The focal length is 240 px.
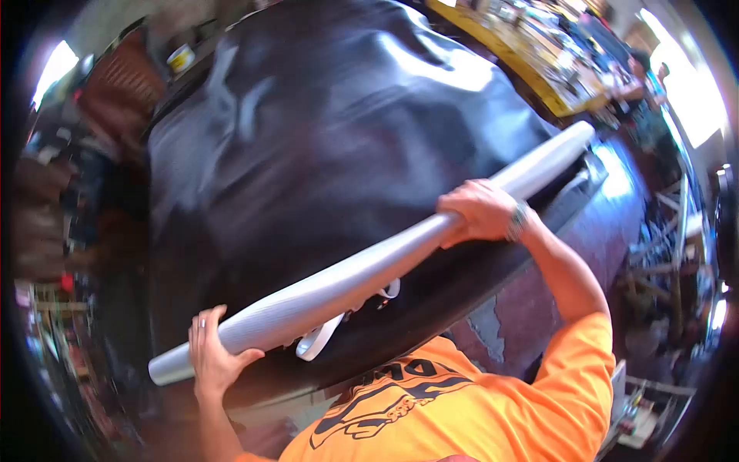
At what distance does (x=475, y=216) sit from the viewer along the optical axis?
325 mm

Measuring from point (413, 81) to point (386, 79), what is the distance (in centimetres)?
6.1

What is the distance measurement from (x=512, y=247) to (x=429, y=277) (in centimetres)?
17.4

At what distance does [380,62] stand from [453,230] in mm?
448

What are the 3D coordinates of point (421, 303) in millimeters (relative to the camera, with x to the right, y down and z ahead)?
(90, 141, 422)

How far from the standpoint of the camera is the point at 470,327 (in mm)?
1312

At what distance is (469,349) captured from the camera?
4.126 ft

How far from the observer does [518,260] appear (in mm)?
388

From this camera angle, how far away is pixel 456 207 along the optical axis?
1.125 ft

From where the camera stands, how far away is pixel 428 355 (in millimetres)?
449

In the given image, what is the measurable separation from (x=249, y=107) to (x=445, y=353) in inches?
28.72

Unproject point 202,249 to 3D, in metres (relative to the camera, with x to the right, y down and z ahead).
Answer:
(-0.311, 0.038, 0.347)

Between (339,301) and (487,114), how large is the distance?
49.4cm

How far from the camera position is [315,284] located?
32.4 centimetres

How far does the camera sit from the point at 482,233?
0.330 m

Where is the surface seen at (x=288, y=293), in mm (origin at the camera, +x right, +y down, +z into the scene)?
(-129, 99, 332)

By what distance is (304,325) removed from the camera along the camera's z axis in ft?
1.058
